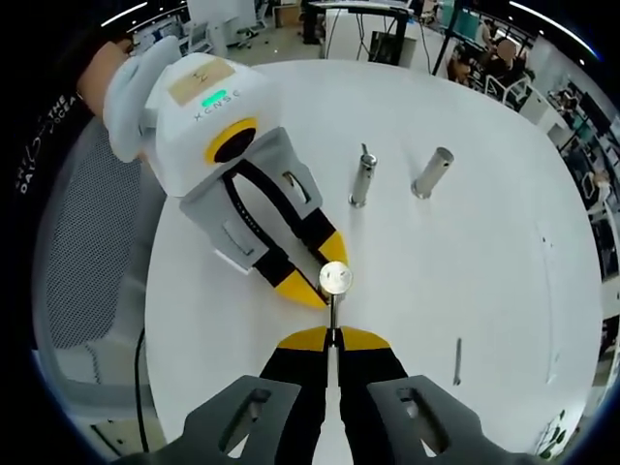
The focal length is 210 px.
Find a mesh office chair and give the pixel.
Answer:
[87,262]

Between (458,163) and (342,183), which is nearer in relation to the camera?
(342,183)

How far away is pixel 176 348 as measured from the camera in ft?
0.489

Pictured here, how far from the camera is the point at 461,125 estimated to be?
28.1cm

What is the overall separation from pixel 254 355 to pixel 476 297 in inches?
9.10

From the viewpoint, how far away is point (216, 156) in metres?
0.073

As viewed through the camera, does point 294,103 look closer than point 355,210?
No

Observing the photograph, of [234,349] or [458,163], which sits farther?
[458,163]

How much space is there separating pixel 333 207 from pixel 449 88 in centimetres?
49.2

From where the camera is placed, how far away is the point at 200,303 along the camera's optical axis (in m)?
0.169

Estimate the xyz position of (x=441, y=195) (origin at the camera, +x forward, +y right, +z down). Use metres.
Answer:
(0.217, 0.144, -0.051)

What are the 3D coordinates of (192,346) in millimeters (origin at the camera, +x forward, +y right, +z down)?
(152, -128, 108)

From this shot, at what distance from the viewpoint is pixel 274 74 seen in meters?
0.332

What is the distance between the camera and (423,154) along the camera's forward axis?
24.1 cm

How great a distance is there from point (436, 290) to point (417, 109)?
0.302 metres

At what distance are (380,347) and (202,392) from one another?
7.34 inches

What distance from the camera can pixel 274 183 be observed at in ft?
0.433

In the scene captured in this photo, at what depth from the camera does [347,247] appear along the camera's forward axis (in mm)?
192
